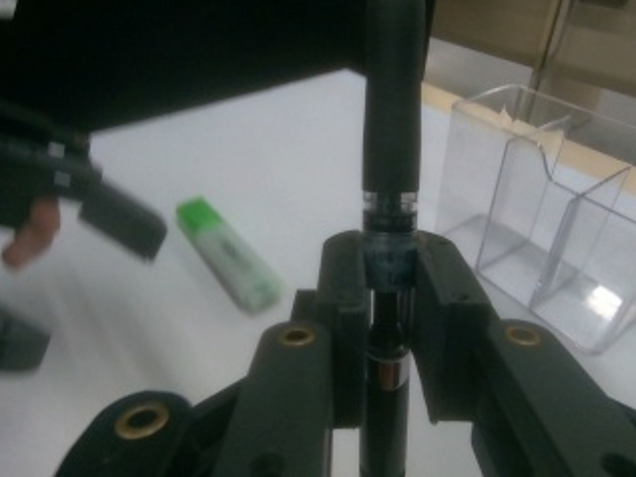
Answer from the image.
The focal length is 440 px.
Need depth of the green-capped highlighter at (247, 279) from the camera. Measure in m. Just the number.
0.263
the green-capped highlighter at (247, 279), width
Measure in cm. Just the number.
2.7
